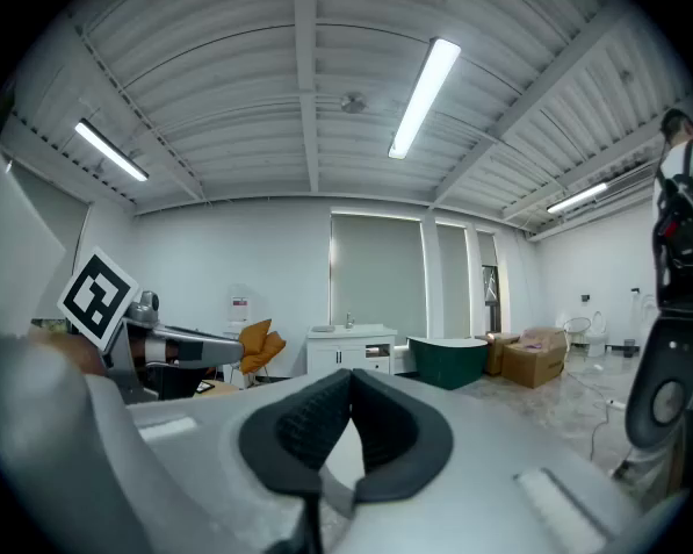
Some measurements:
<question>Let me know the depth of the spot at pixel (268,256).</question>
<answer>7.4 feet</answer>
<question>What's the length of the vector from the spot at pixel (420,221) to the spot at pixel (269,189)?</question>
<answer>7.6 feet</answer>
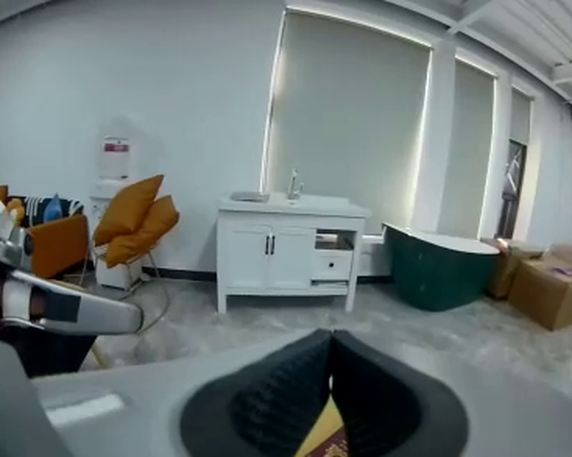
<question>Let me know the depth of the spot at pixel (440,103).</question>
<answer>5.6 feet</answer>
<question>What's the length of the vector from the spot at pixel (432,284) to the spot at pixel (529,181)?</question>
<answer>7.7 feet</answer>
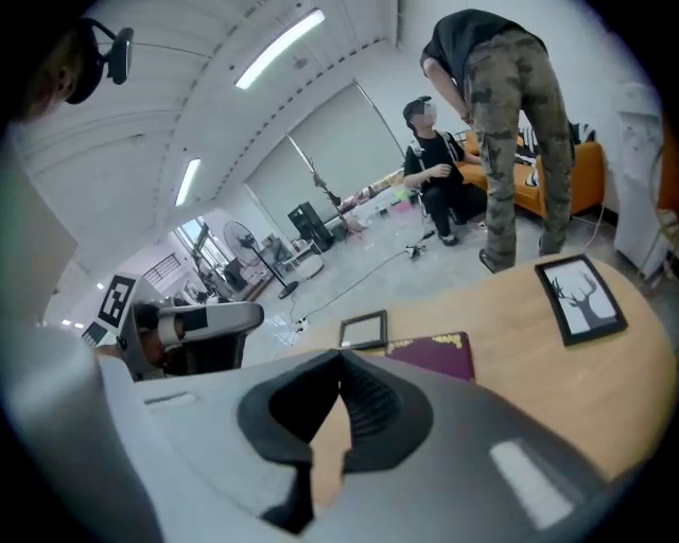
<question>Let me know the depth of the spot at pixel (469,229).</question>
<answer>3.9 feet</answer>
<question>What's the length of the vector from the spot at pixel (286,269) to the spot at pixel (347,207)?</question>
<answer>7.2 feet</answer>
